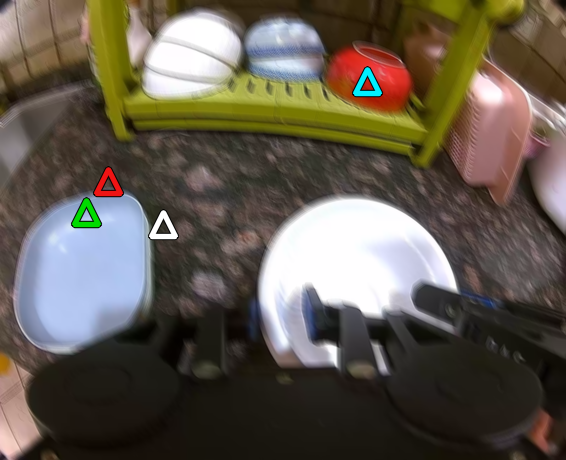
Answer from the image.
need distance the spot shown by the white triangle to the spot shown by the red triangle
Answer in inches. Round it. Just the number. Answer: 4
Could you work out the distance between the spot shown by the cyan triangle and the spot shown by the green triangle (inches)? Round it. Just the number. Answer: 13
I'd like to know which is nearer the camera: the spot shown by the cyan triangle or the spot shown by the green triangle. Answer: spot shown by the green triangle
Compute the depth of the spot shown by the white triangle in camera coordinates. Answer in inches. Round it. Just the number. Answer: 9
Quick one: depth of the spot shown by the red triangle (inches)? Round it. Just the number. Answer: 10
